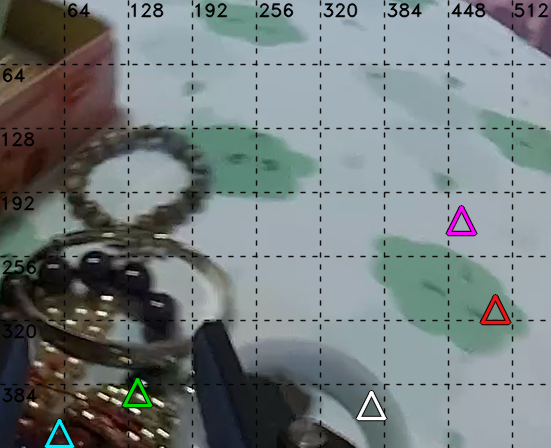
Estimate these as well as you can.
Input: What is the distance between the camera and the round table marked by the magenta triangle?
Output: 0.220 metres.
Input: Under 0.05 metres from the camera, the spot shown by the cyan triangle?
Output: No.
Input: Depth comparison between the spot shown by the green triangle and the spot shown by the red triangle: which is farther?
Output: The spot shown by the red triangle.
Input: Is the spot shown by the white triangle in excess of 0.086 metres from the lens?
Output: Yes.
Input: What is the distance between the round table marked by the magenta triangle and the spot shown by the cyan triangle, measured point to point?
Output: 0.177 metres.
